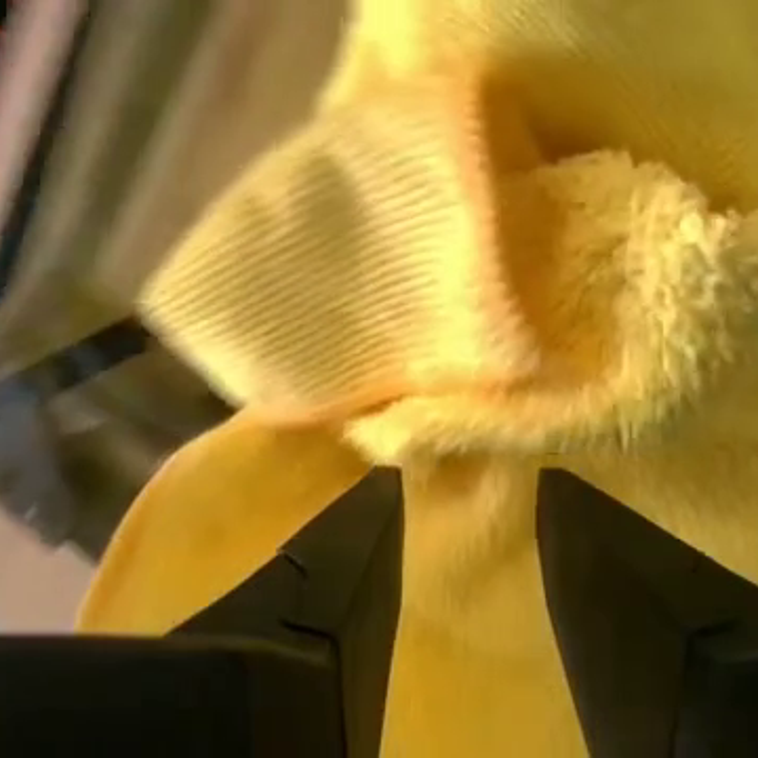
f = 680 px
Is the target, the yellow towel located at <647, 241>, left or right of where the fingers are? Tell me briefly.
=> Right, as far as I can tell.
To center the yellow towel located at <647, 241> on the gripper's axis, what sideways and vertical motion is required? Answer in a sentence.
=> Move the gripper 2.6 cm right and 4.0 cm up.
